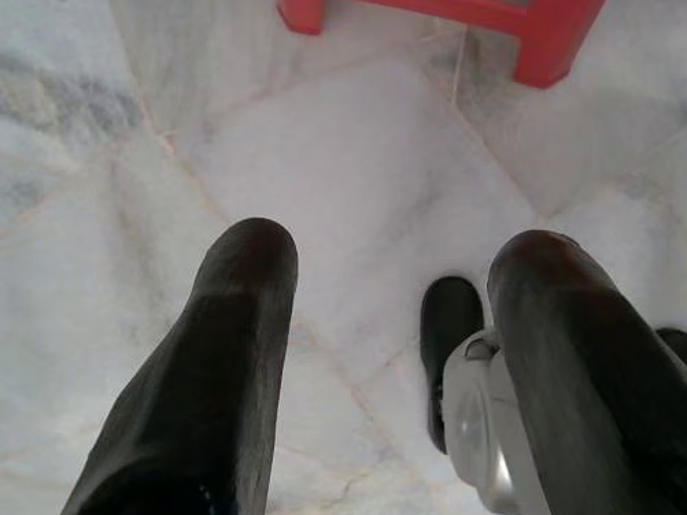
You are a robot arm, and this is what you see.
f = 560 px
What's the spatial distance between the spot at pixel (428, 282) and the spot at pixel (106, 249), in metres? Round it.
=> 0.39 metres
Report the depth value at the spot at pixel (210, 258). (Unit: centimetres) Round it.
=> 9 centimetres
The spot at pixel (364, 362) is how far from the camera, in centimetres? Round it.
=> 65 centimetres
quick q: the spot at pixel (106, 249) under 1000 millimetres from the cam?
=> Yes
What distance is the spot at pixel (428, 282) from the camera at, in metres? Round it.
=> 0.64 metres
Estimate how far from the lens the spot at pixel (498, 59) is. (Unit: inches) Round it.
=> 25 inches
